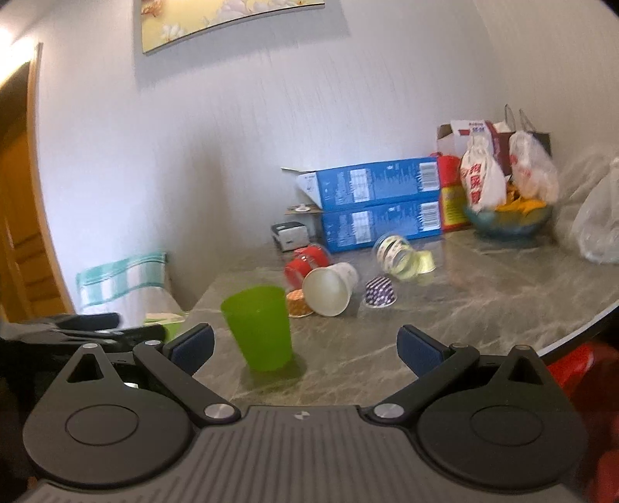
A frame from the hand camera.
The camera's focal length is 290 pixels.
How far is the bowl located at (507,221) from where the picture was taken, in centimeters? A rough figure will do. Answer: The bowl located at (507,221) has a depth from the camera of 50 centimeters.
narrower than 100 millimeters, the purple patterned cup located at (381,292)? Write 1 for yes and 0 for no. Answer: 1
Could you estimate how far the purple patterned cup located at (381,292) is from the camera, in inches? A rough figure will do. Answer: The distance from the camera to the purple patterned cup located at (381,292) is 16 inches.
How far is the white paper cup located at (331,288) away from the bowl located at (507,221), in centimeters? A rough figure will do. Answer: From the white paper cup located at (331,288) to the bowl located at (507,221) it is 42 centimeters.
